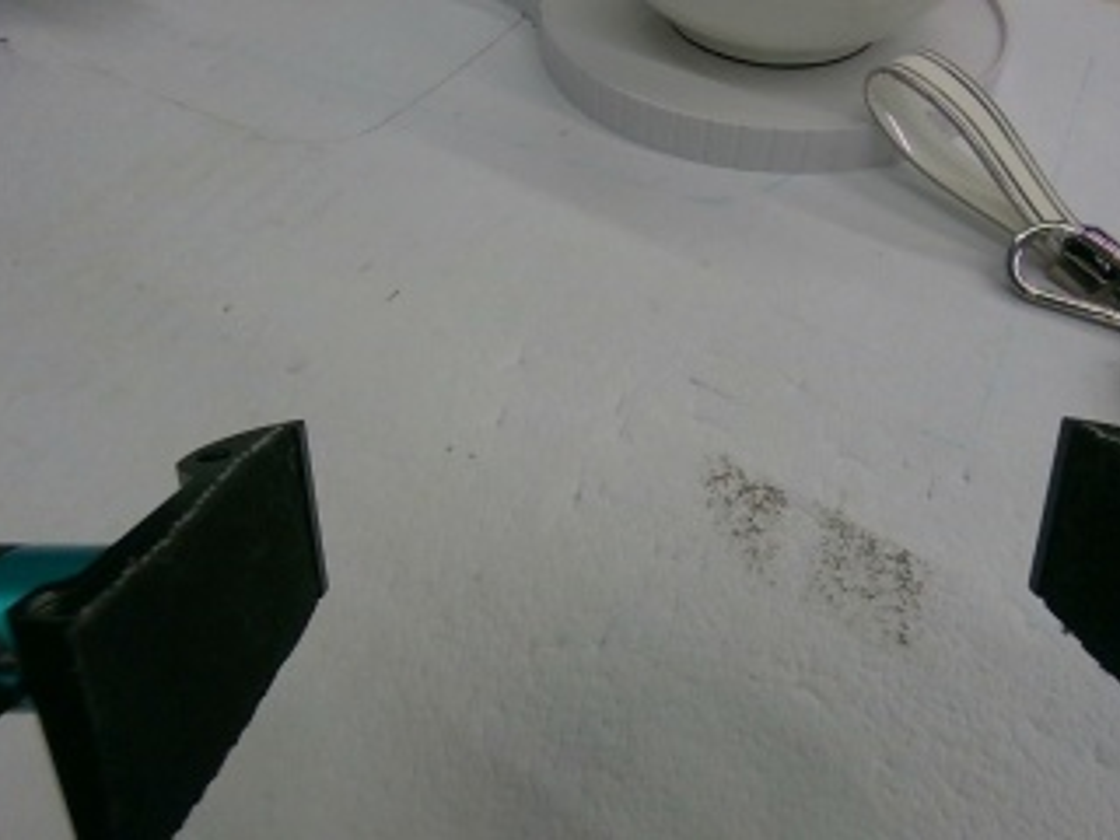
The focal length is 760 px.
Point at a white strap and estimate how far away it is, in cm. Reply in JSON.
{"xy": [932, 106], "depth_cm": 22.6}
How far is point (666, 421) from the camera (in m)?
0.179
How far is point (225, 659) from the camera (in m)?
0.071
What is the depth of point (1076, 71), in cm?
27.5
